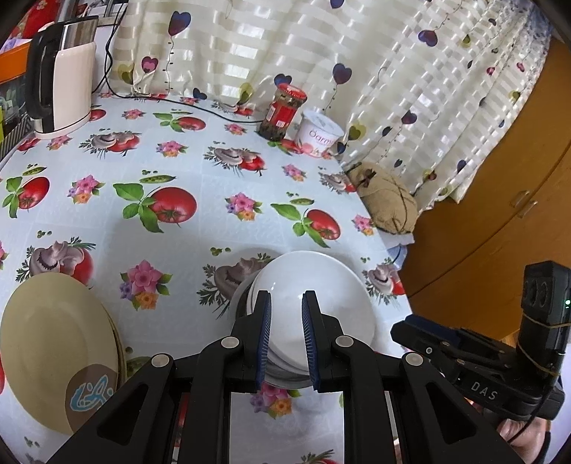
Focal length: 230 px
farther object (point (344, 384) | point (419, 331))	point (419, 331)
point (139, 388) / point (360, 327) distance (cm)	19.5
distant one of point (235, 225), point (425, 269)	point (425, 269)
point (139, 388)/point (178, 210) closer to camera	point (139, 388)
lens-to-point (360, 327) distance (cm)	19.8
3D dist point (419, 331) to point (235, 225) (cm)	25.3
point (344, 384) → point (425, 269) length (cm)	108.8
